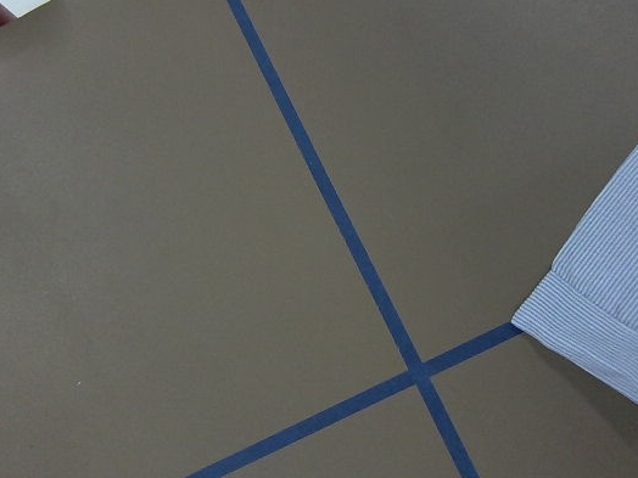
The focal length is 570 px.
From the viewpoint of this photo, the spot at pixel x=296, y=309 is 396 mm away.
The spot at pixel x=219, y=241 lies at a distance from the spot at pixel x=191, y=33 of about 173 mm.
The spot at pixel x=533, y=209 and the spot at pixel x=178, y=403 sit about 278 mm from each other.
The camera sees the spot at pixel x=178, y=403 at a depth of 397 mm.
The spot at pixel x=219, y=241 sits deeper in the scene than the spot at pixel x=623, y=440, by 66 mm.
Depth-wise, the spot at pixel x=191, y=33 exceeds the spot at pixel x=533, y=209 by 68 mm.
